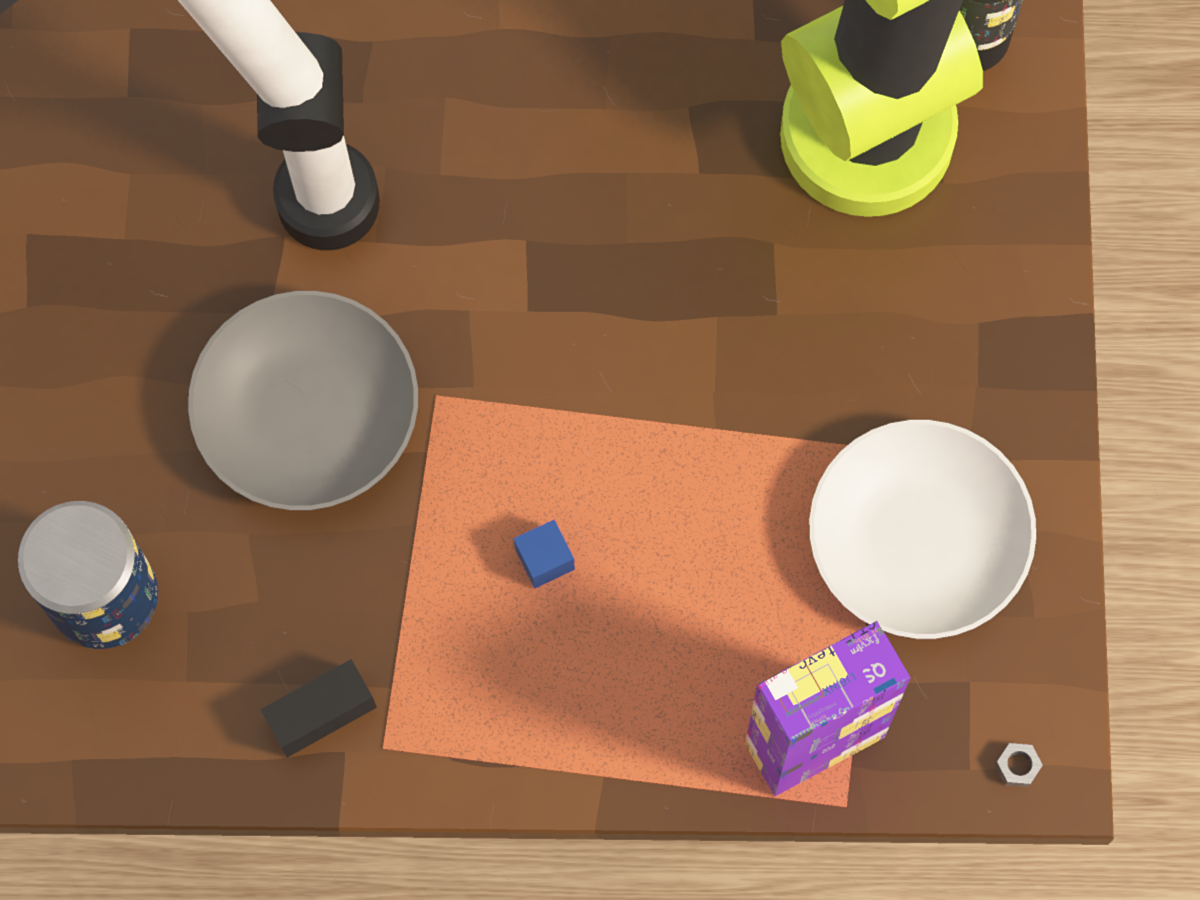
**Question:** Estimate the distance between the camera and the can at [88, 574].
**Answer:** Approximately 1.90 m.

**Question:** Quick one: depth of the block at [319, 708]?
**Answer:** 1.95 m or so.

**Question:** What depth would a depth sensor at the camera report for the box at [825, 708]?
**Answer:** Close to 1.79 m.

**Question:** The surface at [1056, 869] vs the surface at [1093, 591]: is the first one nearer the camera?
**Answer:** no

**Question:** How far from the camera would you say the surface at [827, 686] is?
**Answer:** Its depth is about 1.79 m.

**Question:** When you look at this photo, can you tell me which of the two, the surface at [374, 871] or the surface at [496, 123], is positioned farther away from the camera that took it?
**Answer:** The surface at [374, 871] sits farther back.

